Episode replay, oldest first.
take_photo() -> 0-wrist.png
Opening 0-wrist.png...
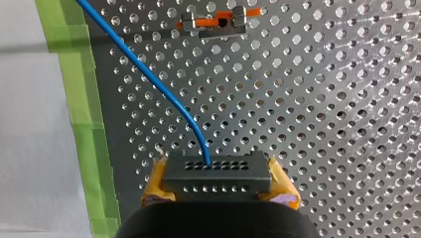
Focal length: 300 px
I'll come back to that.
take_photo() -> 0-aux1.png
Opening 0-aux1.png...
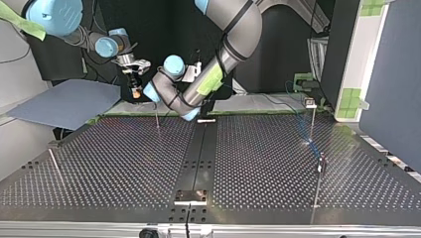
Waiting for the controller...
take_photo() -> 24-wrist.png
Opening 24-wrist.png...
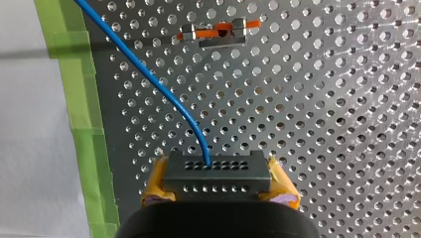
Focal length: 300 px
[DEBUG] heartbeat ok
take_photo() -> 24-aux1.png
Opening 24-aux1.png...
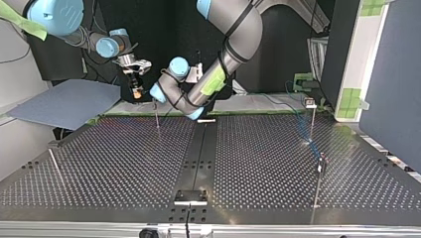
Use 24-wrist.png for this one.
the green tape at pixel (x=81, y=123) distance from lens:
34.9 cm
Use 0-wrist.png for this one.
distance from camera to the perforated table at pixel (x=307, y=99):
30.8 cm
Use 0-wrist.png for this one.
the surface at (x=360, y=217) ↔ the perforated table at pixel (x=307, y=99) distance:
15.4 cm
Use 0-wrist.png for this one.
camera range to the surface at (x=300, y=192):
34.1 cm
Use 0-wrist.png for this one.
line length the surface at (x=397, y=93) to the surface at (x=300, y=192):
14.2 cm
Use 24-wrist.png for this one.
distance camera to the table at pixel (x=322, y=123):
31.6 cm
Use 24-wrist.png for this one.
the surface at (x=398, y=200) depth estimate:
32.7 cm
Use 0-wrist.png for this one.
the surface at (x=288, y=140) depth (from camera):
32.5 cm
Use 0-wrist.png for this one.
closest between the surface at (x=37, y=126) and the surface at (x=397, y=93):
the surface at (x=397, y=93)
